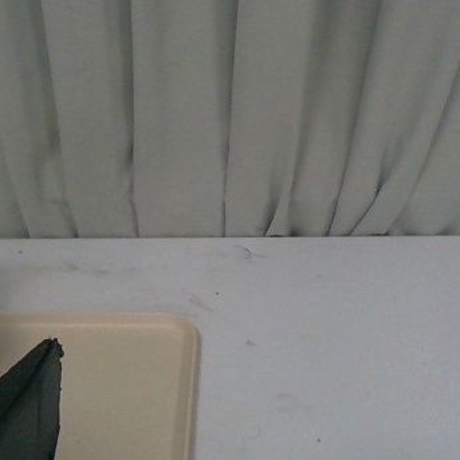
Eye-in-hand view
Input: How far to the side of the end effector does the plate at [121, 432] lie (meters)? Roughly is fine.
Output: 0.08 m left
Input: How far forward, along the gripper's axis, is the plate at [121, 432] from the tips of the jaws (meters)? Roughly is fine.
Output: 0.19 m
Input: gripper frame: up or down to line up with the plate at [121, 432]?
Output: down
